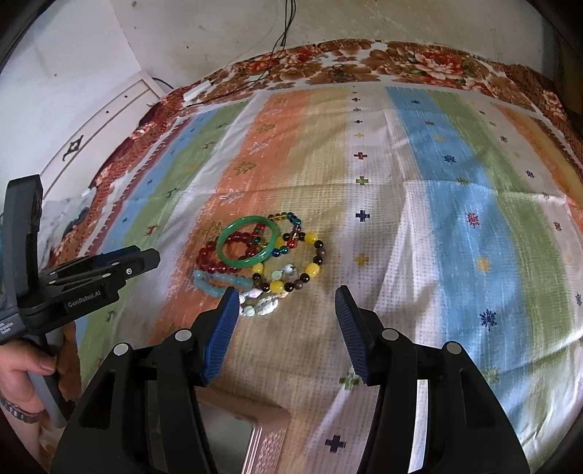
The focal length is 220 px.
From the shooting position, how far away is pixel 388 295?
189mm

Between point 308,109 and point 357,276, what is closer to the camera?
point 357,276

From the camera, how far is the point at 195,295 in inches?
9.54

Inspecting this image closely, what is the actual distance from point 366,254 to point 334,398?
0.462 feet

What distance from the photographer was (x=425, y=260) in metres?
0.196

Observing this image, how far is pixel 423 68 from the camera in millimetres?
472

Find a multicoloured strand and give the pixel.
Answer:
(288, 222)

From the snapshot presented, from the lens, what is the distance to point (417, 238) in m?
0.211

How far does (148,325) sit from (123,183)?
1.672 feet

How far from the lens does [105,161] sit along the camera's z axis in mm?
672

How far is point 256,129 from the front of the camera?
0.441 meters

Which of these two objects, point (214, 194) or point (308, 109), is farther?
point (308, 109)

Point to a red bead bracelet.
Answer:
[218, 265]

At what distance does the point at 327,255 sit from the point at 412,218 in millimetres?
107

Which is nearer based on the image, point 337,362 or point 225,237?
point 337,362

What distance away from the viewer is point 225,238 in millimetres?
264

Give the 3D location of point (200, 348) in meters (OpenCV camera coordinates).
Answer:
(-0.033, 0.039, 0.070)

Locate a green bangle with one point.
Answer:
(250, 239)

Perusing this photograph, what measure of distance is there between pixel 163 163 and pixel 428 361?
618 millimetres

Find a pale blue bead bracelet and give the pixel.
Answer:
(219, 283)

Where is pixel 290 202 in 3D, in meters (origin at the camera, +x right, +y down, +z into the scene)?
(-0.001, -0.048, 0.287)
